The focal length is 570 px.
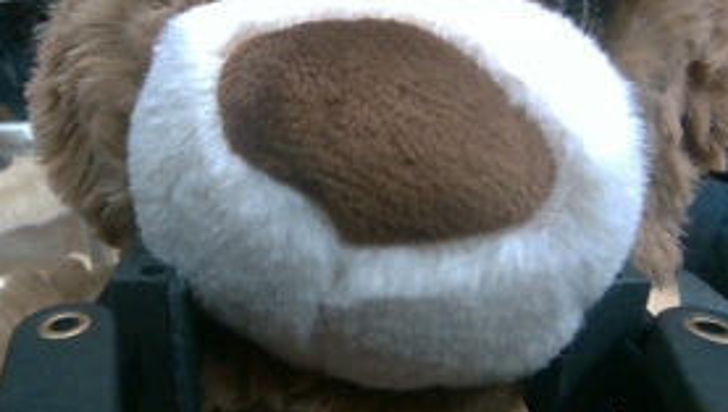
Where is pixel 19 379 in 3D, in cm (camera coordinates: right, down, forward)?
(-3.8, 1.9, 5.8)

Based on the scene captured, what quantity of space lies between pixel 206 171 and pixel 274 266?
0.048 feet

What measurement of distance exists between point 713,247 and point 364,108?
0.50 metres

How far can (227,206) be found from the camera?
7.0cm

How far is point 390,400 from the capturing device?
8.4 centimetres

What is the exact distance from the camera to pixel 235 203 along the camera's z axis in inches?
2.74

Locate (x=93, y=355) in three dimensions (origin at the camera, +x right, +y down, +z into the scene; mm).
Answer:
(-31, 17, 63)

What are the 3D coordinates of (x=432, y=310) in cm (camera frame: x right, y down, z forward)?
(0.8, 1.2, 6.8)

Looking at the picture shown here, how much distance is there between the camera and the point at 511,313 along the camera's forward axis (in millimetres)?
70

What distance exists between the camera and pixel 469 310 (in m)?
0.07

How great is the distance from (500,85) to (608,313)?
3.4 centimetres

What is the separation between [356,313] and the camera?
7.0 centimetres

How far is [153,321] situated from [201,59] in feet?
0.11

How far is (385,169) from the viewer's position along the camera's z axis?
0.07m

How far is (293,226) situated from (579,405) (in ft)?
0.16

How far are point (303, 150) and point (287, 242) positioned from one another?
0.037 ft

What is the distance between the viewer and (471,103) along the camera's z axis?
68 millimetres

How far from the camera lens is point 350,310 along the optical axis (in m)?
0.07
